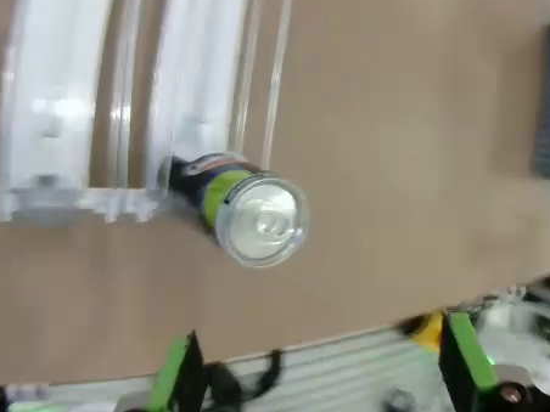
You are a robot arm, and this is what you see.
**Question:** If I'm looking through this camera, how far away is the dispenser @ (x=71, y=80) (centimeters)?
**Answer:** Somewhere near 30.3 centimeters.

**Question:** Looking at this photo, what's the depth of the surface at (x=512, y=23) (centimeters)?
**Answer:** Close to 56.9 centimeters.

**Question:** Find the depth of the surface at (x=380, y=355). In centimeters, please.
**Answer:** 78.1 centimeters from the camera.

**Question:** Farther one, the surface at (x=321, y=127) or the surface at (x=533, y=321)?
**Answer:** The surface at (x=533, y=321) lies farther out.

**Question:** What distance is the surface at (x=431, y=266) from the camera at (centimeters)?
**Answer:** Close to 57.7 centimeters.

